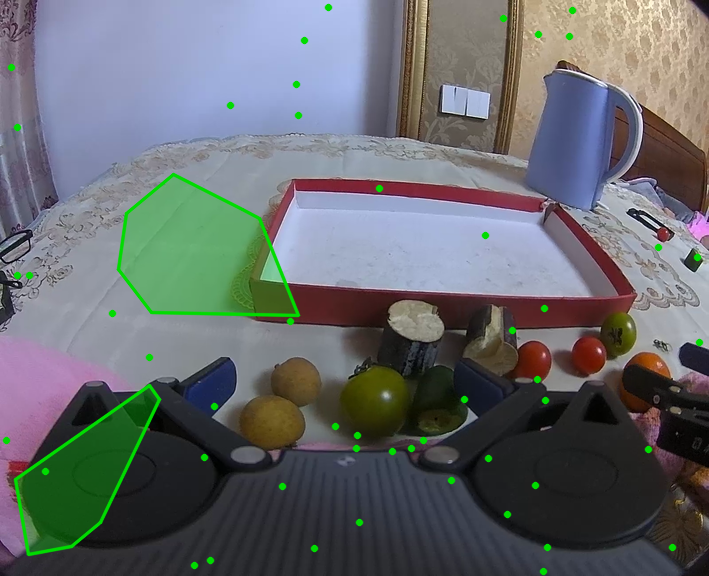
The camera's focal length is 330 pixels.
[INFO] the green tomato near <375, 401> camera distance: 14.4 cm
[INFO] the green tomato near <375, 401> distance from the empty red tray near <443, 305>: 8.3 cm
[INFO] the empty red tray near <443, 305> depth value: 19.9 cm
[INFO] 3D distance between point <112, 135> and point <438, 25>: 106.1 cm
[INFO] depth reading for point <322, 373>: 18.5 cm
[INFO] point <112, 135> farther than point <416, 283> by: 54.1 cm
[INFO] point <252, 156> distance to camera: 53.9 cm
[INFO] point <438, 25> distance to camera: 71.7 cm
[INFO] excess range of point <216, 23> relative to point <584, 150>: 29.2 cm
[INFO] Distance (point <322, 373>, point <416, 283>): 11.3 cm
